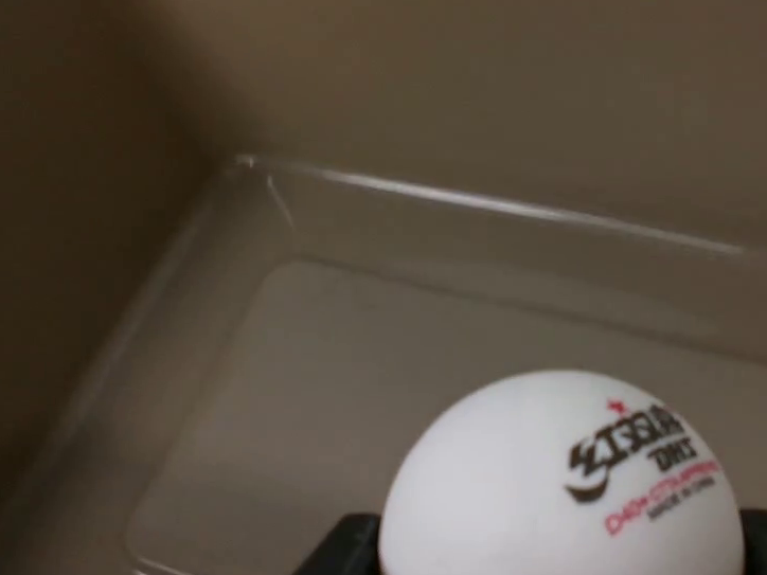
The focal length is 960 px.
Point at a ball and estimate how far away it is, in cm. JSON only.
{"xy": [563, 538], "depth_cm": 9.1}
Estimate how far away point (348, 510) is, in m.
0.258
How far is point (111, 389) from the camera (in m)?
0.282
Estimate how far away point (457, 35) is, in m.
0.249
